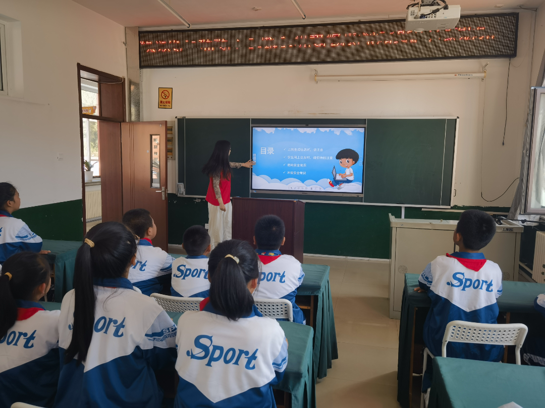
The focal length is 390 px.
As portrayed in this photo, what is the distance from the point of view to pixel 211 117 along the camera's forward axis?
5453 millimetres

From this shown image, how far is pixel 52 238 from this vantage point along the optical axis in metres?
4.40

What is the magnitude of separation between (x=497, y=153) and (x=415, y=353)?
10.7 feet

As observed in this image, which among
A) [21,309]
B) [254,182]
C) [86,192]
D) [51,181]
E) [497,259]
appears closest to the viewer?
[21,309]

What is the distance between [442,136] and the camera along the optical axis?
4.68 m

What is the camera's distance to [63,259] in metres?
3.07

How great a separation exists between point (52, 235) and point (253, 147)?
2.64 metres

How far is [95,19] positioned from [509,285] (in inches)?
207

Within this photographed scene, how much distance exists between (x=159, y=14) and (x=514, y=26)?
4176mm

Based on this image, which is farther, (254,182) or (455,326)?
(254,182)

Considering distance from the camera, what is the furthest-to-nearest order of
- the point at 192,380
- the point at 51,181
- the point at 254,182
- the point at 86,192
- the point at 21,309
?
the point at 86,192
the point at 254,182
the point at 51,181
the point at 21,309
the point at 192,380

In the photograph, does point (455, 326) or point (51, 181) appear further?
point (51, 181)

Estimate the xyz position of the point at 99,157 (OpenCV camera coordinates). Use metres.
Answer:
(-2.53, -0.68, 5.76)

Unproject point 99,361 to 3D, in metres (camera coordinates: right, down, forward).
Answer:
(-0.54, 0.50, 1.24)

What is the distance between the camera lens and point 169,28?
5.47 meters

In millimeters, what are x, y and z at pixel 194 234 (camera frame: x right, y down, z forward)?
(-440, 174, 2211)

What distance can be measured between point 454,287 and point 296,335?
856mm

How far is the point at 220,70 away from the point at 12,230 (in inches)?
137

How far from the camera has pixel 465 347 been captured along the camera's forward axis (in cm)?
188

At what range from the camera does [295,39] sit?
506 centimetres

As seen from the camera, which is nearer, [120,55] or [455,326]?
[455,326]

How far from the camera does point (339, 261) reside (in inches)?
204

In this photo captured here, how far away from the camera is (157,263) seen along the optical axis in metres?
2.34
